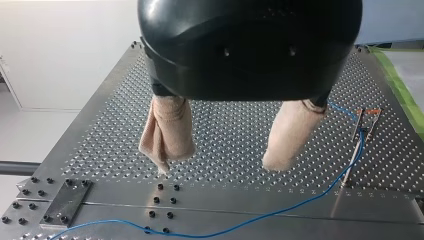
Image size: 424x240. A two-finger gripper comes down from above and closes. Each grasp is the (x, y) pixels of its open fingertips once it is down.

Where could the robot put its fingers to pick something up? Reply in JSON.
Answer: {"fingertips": [[345, 151], [362, 162]]}

